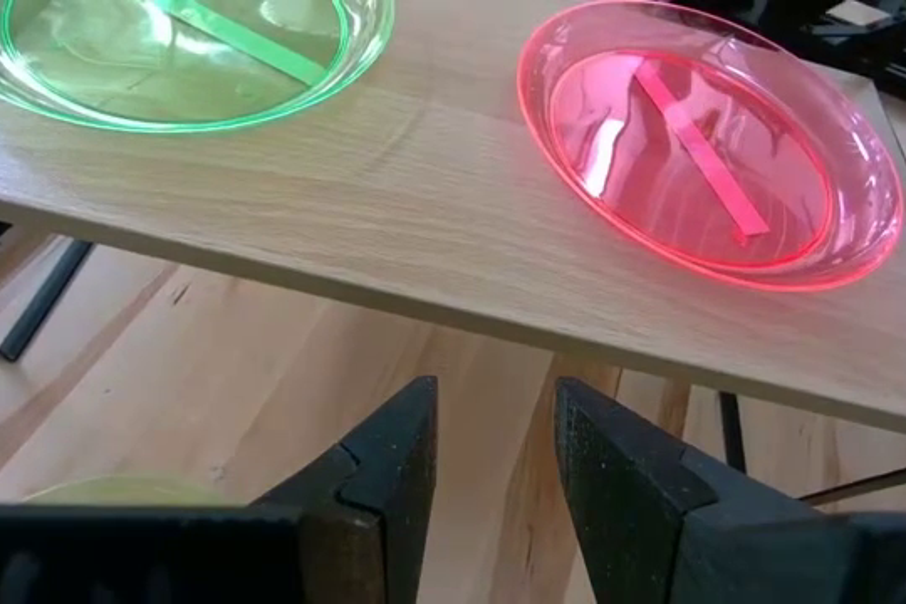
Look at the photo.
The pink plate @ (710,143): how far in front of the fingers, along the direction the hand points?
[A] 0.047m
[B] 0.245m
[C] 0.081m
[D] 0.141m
[D] 0.141m
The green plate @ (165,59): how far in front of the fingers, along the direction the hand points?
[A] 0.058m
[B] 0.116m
[B] 0.116m
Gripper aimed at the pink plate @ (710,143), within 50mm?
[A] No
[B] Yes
[A] No
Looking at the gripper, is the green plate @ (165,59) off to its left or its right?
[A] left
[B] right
[A] left
